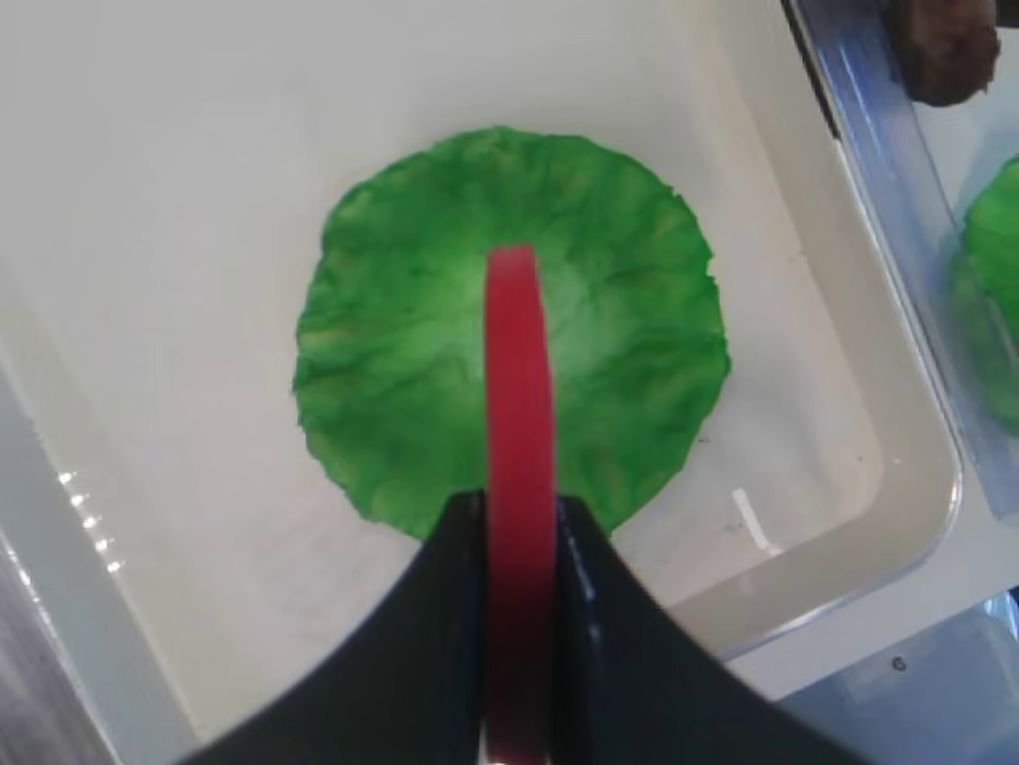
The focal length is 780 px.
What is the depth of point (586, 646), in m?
0.077
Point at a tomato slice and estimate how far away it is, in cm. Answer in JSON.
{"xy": [521, 384], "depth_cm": 9.8}
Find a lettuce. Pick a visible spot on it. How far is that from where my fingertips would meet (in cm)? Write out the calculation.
Where the fingertips would meet: at (518, 527), depth ≈ 12.1 cm
Lettuce: at (398, 367), depth ≈ 21.3 cm
Forward = object depth − fingertip depth = 21.3 − 12.1 = 9.2 cm
Right of the fingertips ≈ -3.2 cm
Down from the fingertips ≈ -2.2 cm
Straight-line distance = √(forward² + right² + down²) = √(9.2² + (-3.2)² + (-2.2)²) = 10.0 cm
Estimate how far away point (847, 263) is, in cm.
22.9
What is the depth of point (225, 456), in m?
0.233
